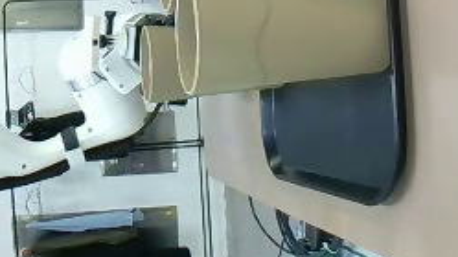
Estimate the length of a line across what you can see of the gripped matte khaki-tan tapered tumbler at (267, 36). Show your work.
Real size: about 16.6 cm
Endpoints: (177, 36), (389, 36)
Size in the image = 389 - 177 = 212 px
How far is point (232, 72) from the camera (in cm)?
46.7
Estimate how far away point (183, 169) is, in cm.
434.2
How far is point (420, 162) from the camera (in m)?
0.476
